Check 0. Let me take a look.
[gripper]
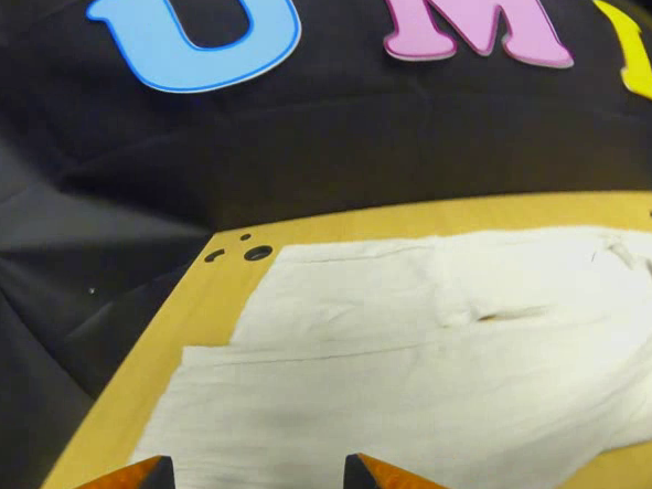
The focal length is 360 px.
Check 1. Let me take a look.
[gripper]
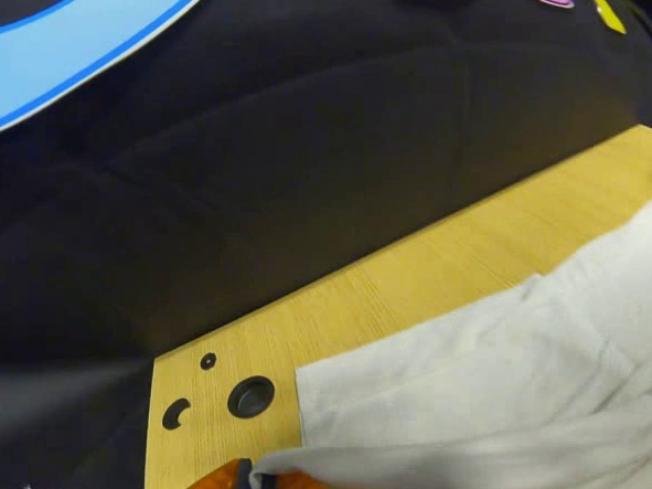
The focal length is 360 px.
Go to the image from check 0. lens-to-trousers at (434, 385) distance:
31 centimetres
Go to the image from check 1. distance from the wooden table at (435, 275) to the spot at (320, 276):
14 centimetres
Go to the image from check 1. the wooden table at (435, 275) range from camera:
40 centimetres
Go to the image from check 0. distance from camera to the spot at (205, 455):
26 centimetres
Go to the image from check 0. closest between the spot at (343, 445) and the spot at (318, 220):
the spot at (343, 445)
